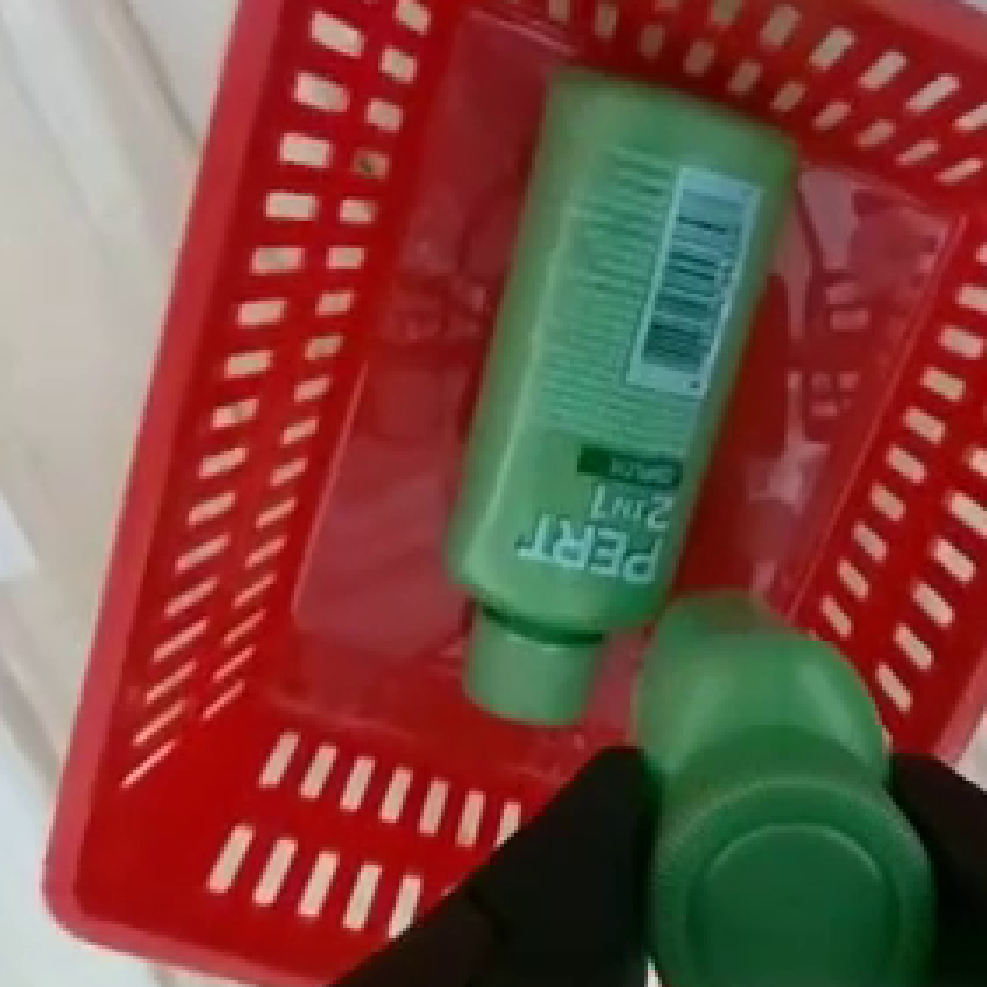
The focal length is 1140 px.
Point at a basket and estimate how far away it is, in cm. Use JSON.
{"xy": [295, 789], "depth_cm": 19.3}
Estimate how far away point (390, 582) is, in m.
0.200
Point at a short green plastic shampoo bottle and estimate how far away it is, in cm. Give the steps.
Location: (663, 176)
Endpoints: (536, 724), (680, 96)
Apparent size = sqrt((680 - 536)^2 + (724 - 96)^2) = 644 px
Physical size ≈ 9.6 cm
Distance from the camera = focal length * physical size / apparent size = 1140 * 9.6 / 644 = 17.0 cm
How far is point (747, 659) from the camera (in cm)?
10.7
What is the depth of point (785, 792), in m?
0.085
